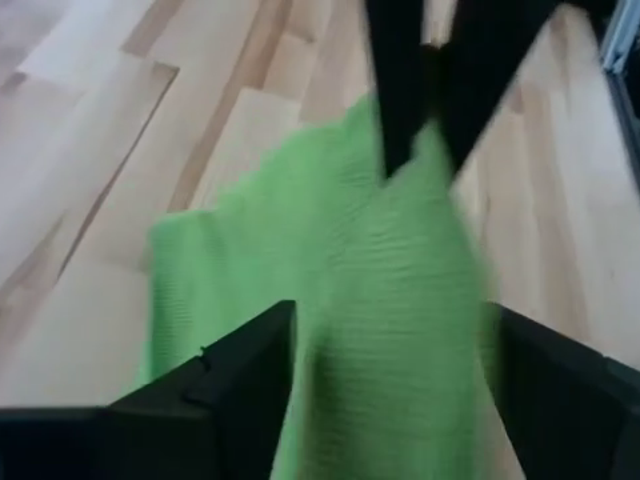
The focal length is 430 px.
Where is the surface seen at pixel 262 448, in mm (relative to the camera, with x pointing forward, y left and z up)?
(80, 11, -39)

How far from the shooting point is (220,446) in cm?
6.1

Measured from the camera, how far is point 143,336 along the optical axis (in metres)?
0.208

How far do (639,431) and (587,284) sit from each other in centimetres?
25.6

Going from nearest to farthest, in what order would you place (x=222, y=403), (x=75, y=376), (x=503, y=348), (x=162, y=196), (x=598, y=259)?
(x=222, y=403), (x=503, y=348), (x=75, y=376), (x=162, y=196), (x=598, y=259)

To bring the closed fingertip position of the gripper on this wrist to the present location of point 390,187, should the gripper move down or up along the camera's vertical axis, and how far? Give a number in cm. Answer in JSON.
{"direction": "up", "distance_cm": 3.1}

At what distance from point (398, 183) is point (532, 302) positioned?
0.207m

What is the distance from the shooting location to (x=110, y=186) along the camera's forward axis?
9.74 inches

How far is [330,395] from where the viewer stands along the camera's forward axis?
0.104m

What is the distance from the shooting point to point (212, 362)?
0.073m

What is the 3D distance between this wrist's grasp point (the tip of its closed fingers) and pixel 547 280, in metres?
0.204

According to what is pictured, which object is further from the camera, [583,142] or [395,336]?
[583,142]

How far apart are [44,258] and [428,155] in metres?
0.208

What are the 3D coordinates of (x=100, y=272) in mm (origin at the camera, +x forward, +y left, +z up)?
(221, 108, -16)

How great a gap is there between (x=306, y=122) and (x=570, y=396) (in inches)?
10.32

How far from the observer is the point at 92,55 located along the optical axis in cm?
29.7

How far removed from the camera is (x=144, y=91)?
0.289 metres

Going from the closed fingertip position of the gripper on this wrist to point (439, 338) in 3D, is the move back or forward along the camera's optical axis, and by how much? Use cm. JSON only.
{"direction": "back", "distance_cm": 2.3}

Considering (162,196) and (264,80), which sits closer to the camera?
(162,196)

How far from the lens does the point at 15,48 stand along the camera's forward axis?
287 mm

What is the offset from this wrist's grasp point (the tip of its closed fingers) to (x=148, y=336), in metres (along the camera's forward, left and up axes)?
(0.099, 0.098, -0.025)

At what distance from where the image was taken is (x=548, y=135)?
342 mm

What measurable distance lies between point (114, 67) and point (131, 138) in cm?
6.4

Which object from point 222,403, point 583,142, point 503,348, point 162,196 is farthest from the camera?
point 583,142

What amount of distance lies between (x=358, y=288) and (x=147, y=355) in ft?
0.470

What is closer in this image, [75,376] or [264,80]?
[75,376]

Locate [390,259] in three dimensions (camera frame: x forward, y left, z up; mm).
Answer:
(92, -15, -4)
